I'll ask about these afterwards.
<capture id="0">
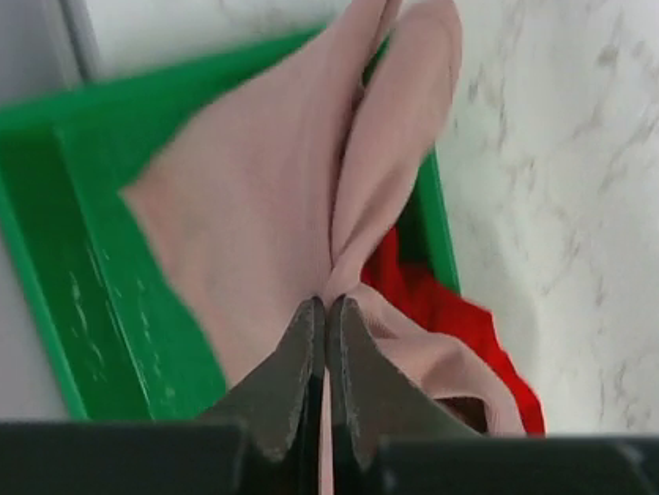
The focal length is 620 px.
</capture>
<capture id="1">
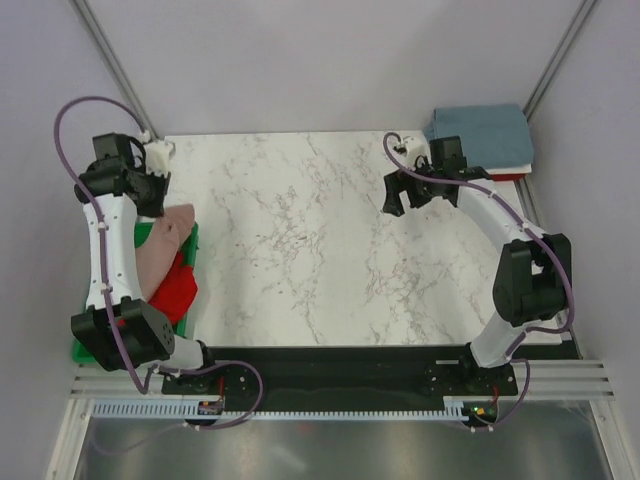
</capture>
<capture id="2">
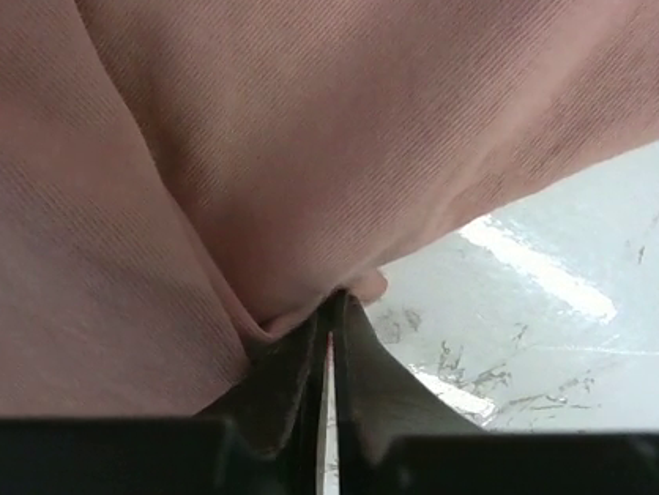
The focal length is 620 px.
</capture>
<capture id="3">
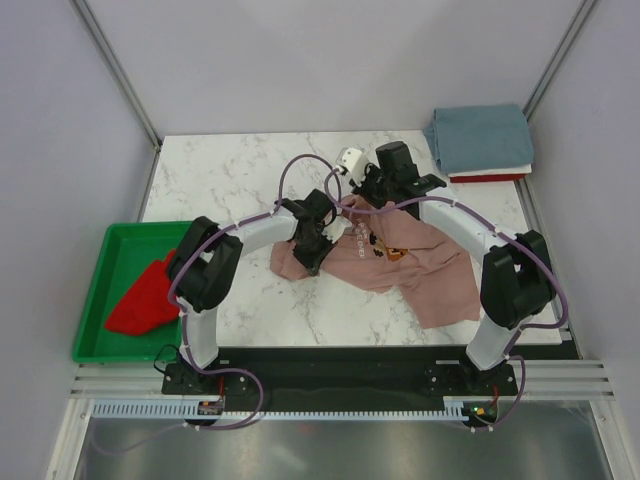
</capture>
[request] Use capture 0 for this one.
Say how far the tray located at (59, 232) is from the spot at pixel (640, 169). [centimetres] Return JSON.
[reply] {"answer_cm": 34.3}
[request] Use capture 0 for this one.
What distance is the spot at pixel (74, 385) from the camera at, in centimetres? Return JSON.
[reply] {"answer_cm": 37.0}
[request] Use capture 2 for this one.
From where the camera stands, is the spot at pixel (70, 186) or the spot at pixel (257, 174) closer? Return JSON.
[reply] {"answer": "spot at pixel (70, 186)"}
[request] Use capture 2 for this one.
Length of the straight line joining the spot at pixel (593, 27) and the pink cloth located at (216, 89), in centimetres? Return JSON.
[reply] {"answer_cm": 6.5}
